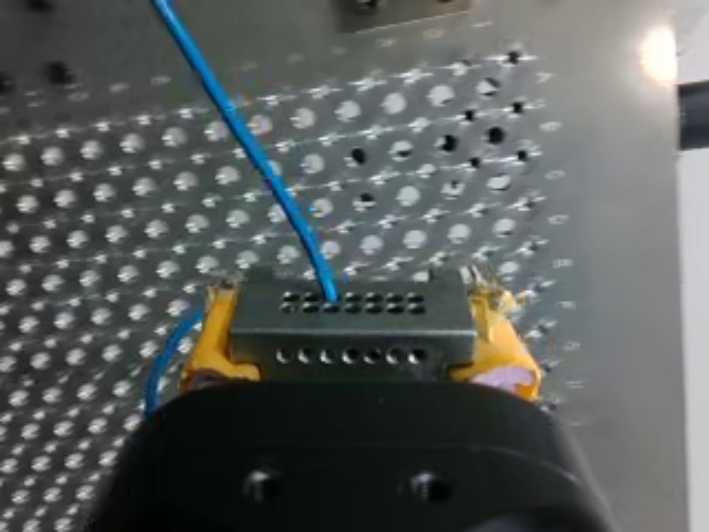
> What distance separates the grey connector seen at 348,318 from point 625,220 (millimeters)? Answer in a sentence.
It comes to 230 mm.
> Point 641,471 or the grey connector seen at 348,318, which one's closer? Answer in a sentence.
The grey connector seen at 348,318 is in front.
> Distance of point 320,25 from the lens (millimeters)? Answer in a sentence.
It's roughly 305 mm from the lens.
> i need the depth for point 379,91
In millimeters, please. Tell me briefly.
About 309 mm from the camera.
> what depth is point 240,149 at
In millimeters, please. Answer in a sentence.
I'd estimate 325 mm.
